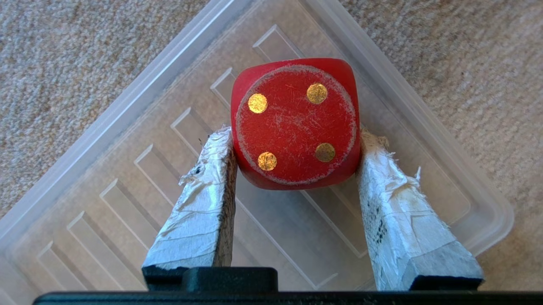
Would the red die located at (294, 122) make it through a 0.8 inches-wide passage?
Nope
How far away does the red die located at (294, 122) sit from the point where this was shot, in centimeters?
Approx. 11.1 centimeters
